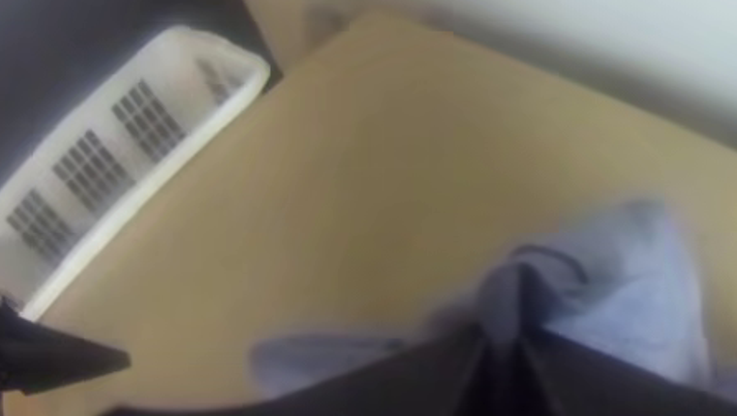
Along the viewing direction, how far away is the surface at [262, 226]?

Approximately 51.7 cm.

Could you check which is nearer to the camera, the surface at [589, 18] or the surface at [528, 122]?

Closer: the surface at [528, 122]

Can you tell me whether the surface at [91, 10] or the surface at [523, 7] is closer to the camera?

Pretty sure it's the surface at [523, 7].

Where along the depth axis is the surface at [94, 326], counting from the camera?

Approximately 52.2 cm.

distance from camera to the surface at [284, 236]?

50.0 cm or so.

